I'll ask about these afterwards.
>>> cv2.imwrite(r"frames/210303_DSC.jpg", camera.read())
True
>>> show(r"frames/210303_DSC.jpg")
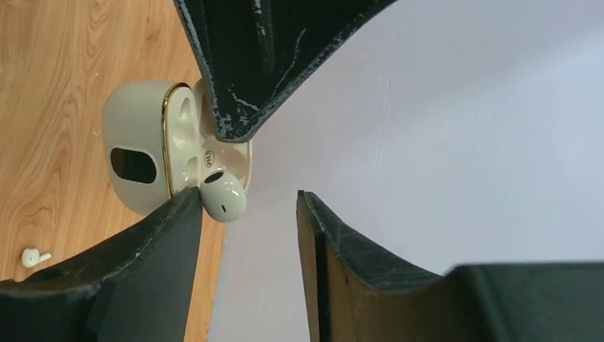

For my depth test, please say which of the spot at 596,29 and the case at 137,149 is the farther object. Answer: the spot at 596,29
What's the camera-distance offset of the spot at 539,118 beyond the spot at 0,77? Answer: 20.6 cm
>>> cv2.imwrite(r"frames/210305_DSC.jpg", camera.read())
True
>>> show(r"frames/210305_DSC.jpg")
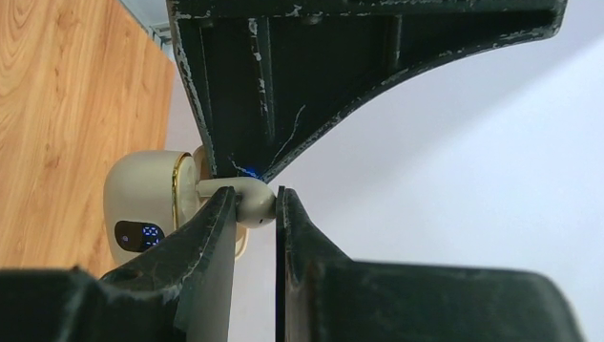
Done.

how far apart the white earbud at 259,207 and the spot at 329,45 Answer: 6.0 cm
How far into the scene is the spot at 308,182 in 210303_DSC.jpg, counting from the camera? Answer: 65.0 cm
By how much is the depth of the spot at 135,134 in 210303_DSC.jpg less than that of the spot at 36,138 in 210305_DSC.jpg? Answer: 31.1 cm
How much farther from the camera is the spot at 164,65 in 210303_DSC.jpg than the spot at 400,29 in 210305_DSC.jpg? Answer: 40.7 cm
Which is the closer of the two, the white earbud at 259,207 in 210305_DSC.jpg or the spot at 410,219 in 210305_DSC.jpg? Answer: the white earbud at 259,207 in 210305_DSC.jpg
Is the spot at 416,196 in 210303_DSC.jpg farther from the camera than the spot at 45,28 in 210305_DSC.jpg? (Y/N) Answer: Y
